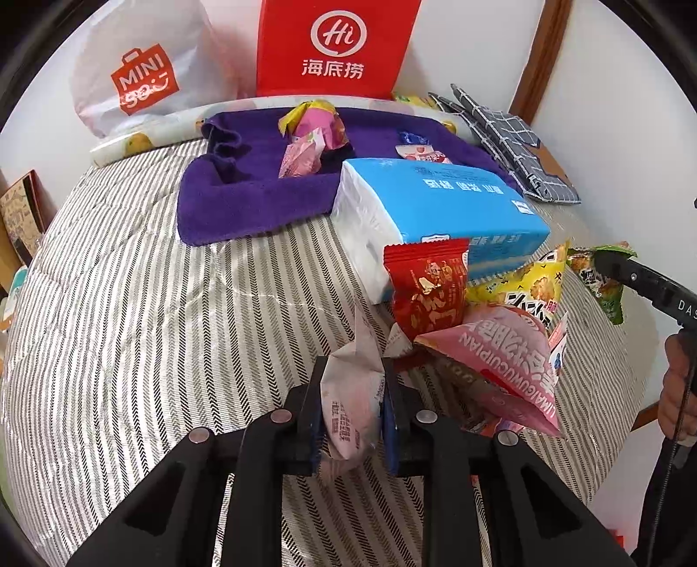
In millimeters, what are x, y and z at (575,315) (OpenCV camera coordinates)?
(223, 19, 201)

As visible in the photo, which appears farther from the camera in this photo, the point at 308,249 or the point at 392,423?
the point at 308,249

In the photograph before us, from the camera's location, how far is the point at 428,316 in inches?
5.04

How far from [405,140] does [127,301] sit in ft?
1.174

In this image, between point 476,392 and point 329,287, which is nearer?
point 476,392

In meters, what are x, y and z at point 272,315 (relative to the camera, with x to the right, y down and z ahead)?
(-0.047, 0.010, 0.149)

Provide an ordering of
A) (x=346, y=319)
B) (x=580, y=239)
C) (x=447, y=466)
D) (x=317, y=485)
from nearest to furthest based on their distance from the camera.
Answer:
(x=447, y=466) → (x=317, y=485) → (x=346, y=319) → (x=580, y=239)

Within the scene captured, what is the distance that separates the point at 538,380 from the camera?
88 mm

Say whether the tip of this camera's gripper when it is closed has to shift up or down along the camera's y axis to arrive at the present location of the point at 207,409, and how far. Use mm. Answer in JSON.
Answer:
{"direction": "down", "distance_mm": 21}

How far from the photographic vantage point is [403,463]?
0.210 feet

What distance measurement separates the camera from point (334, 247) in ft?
0.626

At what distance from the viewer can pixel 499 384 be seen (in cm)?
9.0

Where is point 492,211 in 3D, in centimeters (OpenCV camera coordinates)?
(9.2, -5.7, 15.5)

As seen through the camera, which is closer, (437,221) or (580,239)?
(437,221)

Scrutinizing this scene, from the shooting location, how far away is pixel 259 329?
0.142 metres

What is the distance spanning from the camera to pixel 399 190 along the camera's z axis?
142 mm

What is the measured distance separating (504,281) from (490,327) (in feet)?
0.268

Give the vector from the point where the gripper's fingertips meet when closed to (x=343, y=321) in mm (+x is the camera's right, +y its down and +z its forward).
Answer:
(-6, -21, 24)

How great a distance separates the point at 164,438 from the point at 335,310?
0.401ft

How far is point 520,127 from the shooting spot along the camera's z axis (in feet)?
1.496

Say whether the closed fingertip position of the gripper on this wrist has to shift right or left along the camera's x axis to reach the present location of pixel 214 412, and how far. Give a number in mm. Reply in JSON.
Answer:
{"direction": "left", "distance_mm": 68}

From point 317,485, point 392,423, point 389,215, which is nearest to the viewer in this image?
point 392,423

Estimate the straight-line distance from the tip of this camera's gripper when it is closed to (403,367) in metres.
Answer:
0.029

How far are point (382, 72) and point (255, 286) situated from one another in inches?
15.97

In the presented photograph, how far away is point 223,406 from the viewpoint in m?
0.113

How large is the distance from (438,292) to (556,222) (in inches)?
14.21

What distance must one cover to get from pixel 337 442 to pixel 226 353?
8.3 centimetres
